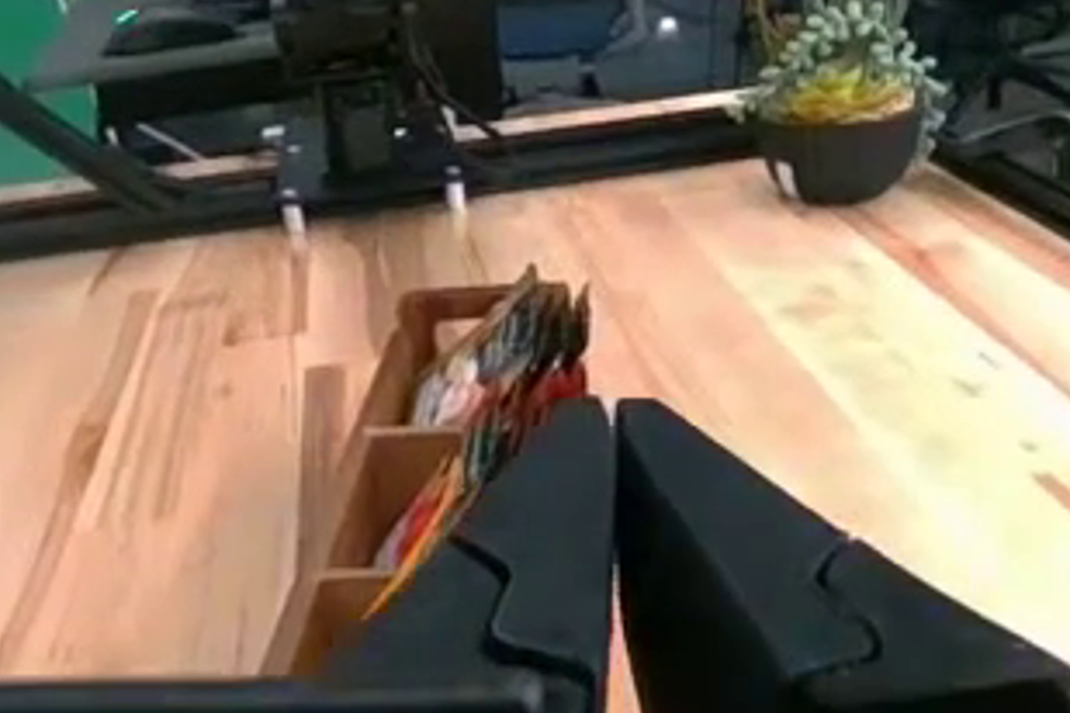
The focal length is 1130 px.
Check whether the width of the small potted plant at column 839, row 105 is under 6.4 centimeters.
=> no
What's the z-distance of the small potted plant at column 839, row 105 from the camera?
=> 649 millimeters
